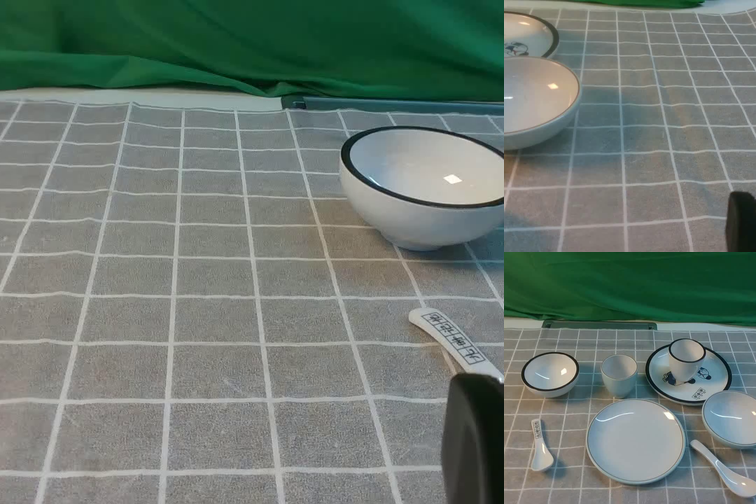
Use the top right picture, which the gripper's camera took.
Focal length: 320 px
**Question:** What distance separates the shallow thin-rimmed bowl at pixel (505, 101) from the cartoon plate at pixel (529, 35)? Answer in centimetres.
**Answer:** roughly 16.4 cm

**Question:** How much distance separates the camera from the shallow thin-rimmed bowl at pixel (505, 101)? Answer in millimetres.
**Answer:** roughly 342 mm

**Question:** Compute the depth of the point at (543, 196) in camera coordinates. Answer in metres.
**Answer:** roughly 0.268 m

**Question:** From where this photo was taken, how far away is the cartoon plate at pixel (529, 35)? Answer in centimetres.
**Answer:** roughly 46.8 cm

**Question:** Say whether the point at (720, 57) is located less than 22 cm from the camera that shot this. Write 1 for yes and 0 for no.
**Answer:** 0

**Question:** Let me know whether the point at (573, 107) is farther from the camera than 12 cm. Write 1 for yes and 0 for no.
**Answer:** 1

